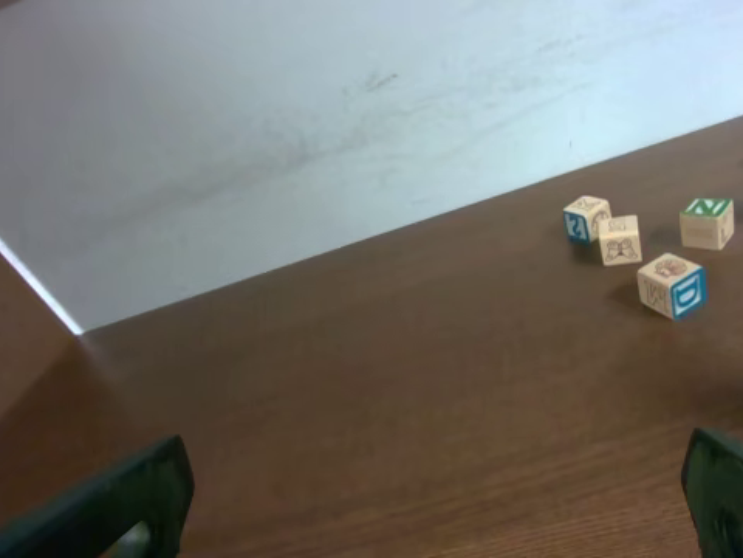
What width must the gripper clear to close on the butterfly block at (x=706, y=217)?
A) 0.019 meters B) 0.005 meters C) 0.010 meters D) 0.039 meters
D) 0.039 meters
